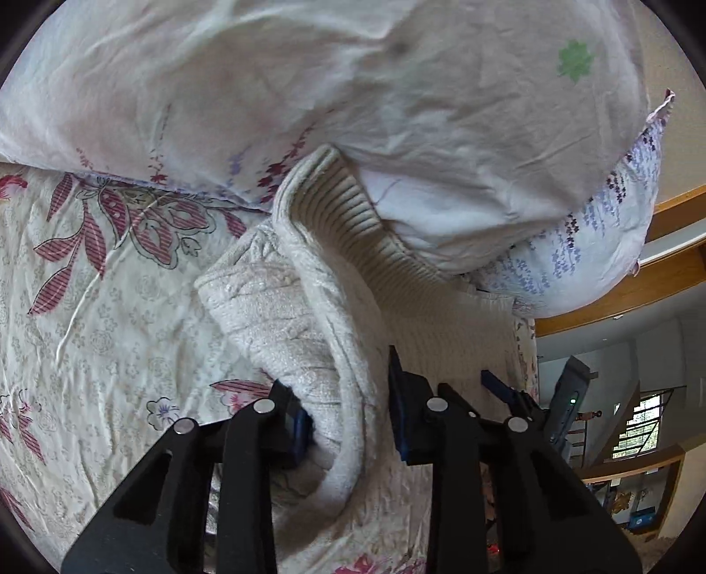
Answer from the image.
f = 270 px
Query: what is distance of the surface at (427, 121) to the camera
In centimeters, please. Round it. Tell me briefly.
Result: 9 centimeters, roughly.
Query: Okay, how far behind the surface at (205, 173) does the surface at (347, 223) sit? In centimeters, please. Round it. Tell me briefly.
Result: Just about 4 centimeters.
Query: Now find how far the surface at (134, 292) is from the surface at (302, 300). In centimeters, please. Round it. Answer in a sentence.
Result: I get 9 centimeters.
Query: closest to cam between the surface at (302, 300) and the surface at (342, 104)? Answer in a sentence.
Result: That would be the surface at (342, 104).
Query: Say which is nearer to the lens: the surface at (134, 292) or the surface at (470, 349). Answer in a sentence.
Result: The surface at (134, 292) is closer to the camera.
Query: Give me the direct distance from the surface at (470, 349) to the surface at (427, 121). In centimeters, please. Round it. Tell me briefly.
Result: Close to 28 centimeters.
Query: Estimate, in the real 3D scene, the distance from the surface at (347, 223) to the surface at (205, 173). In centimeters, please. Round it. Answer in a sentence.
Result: I get 8 centimeters.
